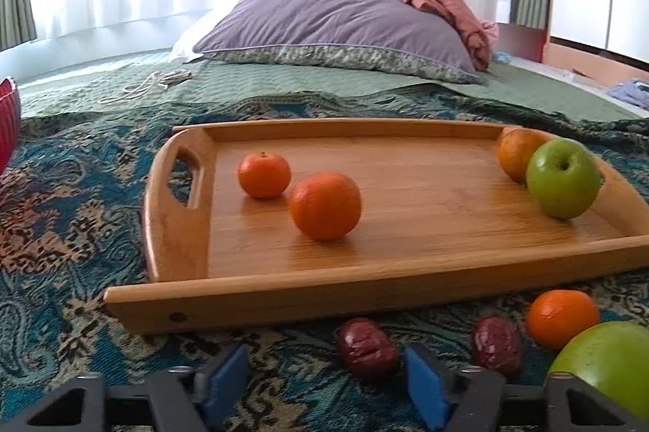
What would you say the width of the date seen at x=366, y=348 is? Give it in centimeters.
Approximately 2.8 cm
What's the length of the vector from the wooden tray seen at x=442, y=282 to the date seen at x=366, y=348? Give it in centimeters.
Approximately 5.4 cm
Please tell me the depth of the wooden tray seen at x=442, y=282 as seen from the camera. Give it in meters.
Approximately 0.187 m
